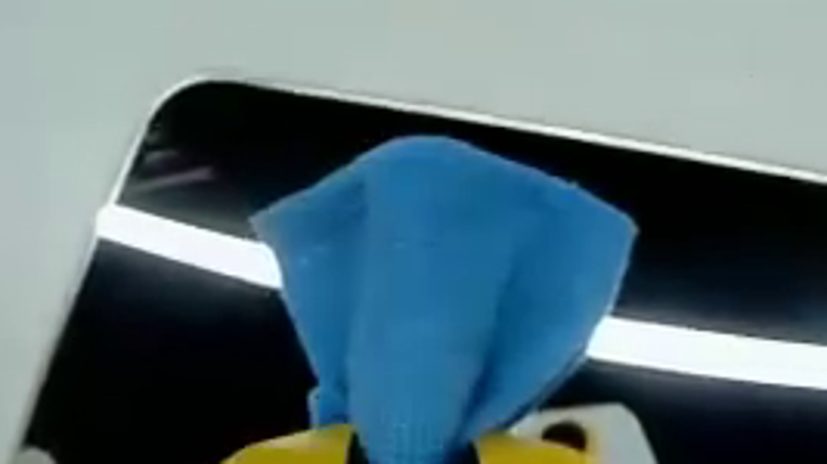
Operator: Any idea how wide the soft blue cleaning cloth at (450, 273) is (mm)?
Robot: roughly 56 mm
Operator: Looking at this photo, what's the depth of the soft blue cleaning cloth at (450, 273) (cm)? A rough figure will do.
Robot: Estimated at 11 cm.
